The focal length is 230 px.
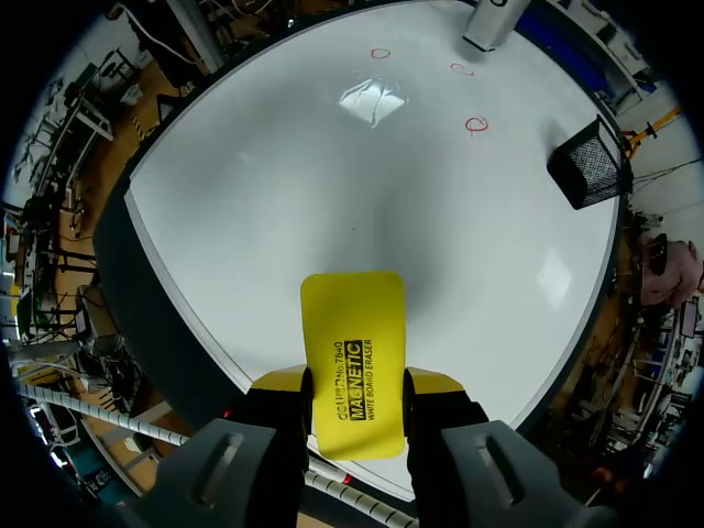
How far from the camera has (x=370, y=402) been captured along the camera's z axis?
0.095 meters

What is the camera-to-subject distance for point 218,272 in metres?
0.184

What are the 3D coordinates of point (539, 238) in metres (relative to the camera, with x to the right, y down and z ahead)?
(0.191, -0.033, 0.188)

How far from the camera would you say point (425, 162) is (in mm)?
192

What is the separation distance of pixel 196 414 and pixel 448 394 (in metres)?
0.260

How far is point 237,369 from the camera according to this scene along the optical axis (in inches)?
6.98

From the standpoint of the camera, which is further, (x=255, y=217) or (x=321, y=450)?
(x=255, y=217)

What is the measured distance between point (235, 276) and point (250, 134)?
0.148 m

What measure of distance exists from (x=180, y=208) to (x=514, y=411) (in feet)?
1.385

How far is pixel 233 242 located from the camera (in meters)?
0.186

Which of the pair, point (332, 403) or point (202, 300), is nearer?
point (332, 403)

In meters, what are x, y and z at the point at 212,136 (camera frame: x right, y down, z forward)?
(-0.166, -0.152, 0.195)

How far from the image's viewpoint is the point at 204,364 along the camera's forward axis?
6.97 inches

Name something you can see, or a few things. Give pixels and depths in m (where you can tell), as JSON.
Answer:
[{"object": "holder", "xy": [589, 164]}, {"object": "yellow eraser", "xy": [353, 358], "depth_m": 0.098}]

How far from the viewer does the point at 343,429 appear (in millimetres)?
91

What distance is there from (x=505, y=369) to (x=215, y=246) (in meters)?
0.301

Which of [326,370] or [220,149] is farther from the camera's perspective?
[220,149]

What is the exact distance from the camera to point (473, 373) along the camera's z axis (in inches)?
7.00
